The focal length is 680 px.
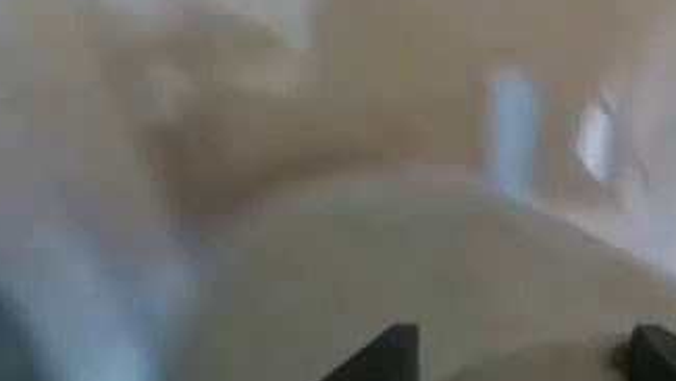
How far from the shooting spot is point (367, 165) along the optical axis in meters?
0.186

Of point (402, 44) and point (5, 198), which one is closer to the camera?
point (402, 44)

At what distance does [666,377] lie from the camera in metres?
0.081

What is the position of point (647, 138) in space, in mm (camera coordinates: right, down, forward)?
(85, -15, 176)

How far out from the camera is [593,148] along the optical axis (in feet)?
0.587

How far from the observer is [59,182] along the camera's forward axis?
0.639 feet

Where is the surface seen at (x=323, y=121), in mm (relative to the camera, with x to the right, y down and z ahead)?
(-3, -17, 179)

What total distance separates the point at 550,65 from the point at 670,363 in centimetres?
10.1

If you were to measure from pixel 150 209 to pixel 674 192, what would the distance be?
149mm

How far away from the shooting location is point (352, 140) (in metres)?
0.182

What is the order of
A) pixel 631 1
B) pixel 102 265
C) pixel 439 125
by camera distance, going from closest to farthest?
pixel 631 1 → pixel 439 125 → pixel 102 265

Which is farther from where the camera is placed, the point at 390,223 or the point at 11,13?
the point at 390,223

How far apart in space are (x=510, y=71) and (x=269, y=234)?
0.082 m

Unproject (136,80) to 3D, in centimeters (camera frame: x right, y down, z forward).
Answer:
(-4.7, -2.6, 17.6)

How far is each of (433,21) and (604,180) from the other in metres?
0.068

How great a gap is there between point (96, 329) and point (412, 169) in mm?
115

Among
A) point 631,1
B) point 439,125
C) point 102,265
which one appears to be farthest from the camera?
point 102,265

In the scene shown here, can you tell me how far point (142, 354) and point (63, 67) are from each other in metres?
0.098

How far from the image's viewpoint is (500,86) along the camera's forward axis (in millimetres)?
170

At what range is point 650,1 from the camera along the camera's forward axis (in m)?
0.155

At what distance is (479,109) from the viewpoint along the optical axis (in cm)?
17.4

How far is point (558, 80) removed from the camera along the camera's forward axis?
168 mm

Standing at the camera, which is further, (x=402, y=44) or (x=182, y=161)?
(x=182, y=161)
